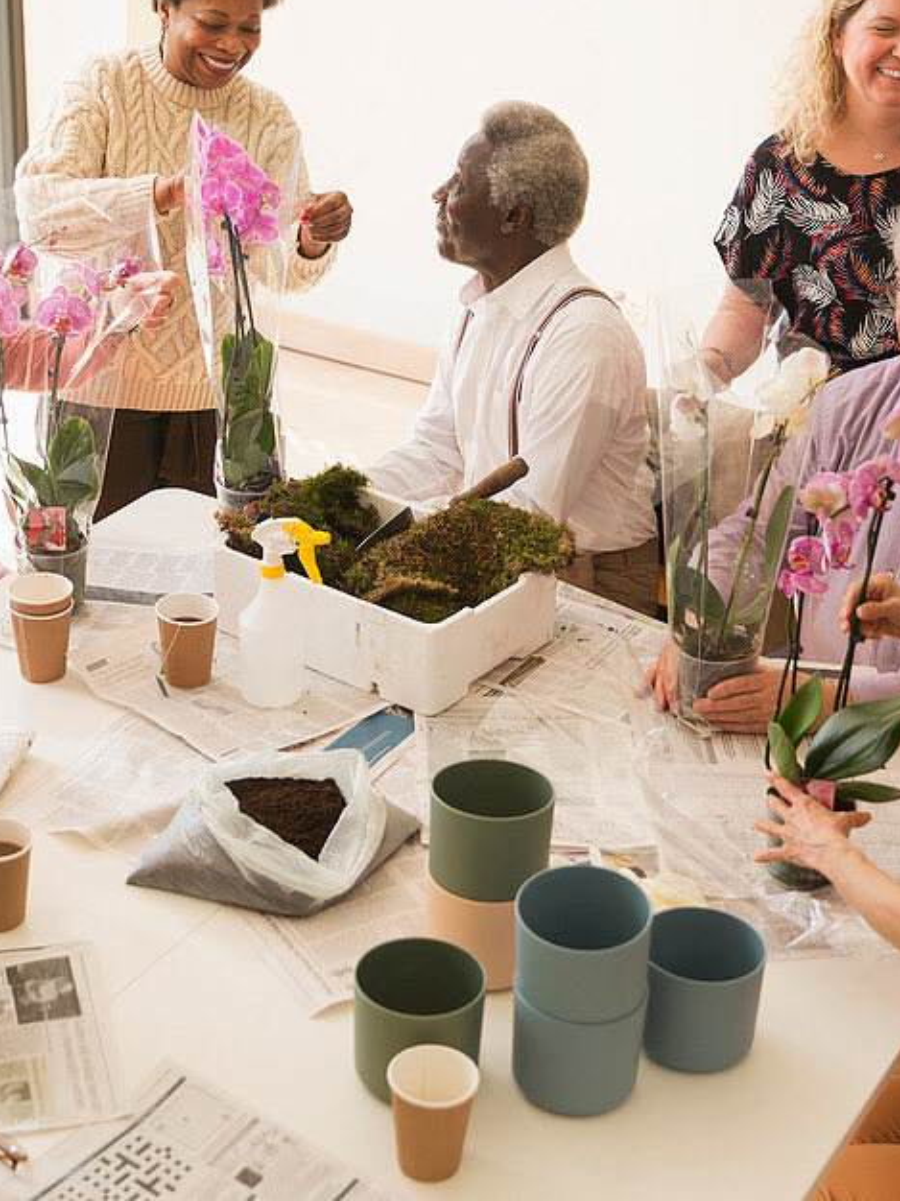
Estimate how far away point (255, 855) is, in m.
1.935
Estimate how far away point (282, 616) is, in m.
2.281
